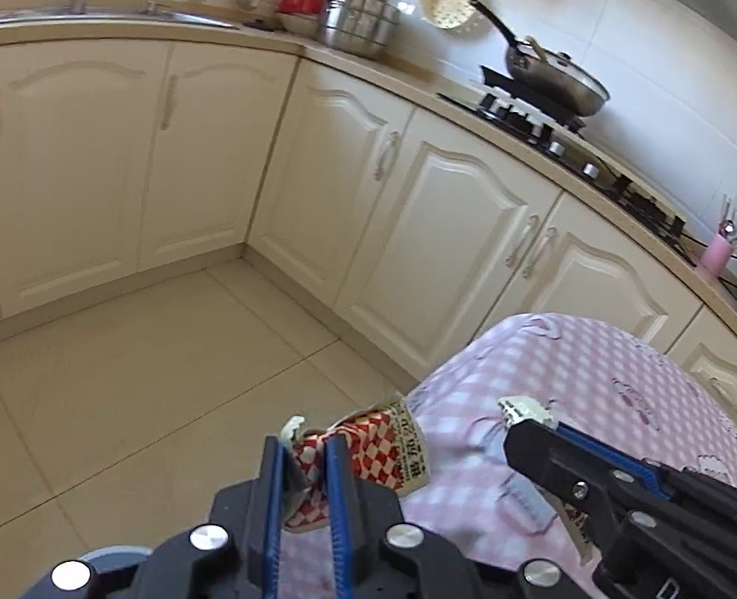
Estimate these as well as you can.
Would you say the surface at <367, 241> or the surface at <54, 199> is farther from the camera? Reply in plain English. -> Ranking the surface at <367, 241> and the surface at <54, 199> by depth, the farther comes out as the surface at <367, 241>.
Would you say the surface at <196, 148> or the surface at <161, 113> is farther from the camera? Reply in plain English. -> When the surface at <196, 148> and the surface at <161, 113> are compared by camera distance, the farther is the surface at <196, 148>.
What distance is the surface at <343, 189> from the camera at? Reply in plain English. -> The depth at the surface at <343, 189> is 1.24 m.
Can you measure the surface at <343, 189> to the surface at <323, 383>? Reply in plain English. -> The actual distance between the surface at <343, 189> and the surface at <323, 383> is close to 0.56 m.
Tell me how far into the scene the surface at <323, 383> sits, measured from the camera. Reply in plain English. -> The surface at <323, 383> appears at a camera distance of 1.26 m.
Give the depth of the surface at <359, 367> relative to the camera. Reply in plain English. -> The depth at the surface at <359, 367> is 1.37 m.
What's the as-the-crow-flies distance from the surface at <196, 148> to the surface at <161, 113>? Reply in plain English. -> As the crow flies, the surface at <196, 148> to the surface at <161, 113> is 0.17 m.
